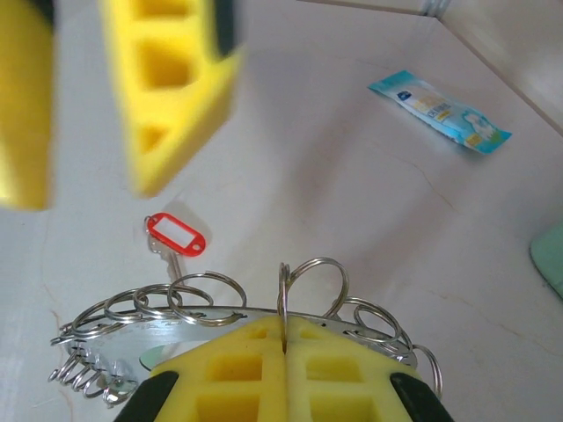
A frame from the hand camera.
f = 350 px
the spot at 369,101 depth estimate ... 447 millimeters.
the spot at 448,72 distance to camera ... 553 millimeters.
sensor-to-spot at 272,32 distance ... 508 millimeters.
nearest pick (the spot at 290,221, the spot at 527,51) ... The spot at 290,221.
lens-to-spot at 559,236 distance ... 309 millimeters.
est. distance the spot at 448,72 to the spot at 290,221 ... 432 millimeters.
the spot at 261,284 distance to camera ... 259 millimeters.
